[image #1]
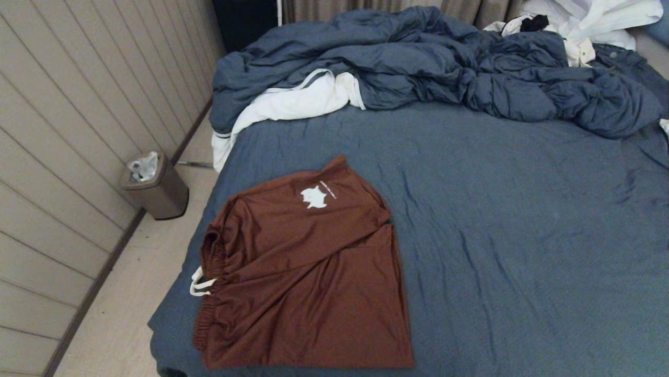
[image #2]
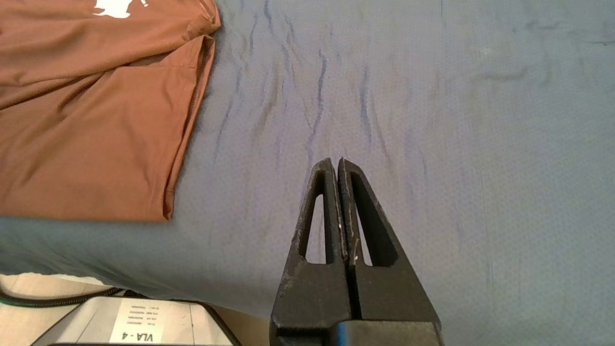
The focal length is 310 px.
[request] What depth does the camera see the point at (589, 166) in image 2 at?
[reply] 341 mm
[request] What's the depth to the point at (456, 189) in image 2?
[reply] 340 mm
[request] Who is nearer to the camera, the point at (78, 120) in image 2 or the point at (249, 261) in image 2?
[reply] the point at (249, 261) in image 2
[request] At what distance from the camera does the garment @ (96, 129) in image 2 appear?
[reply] 400 mm
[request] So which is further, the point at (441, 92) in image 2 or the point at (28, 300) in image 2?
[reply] the point at (28, 300) in image 2
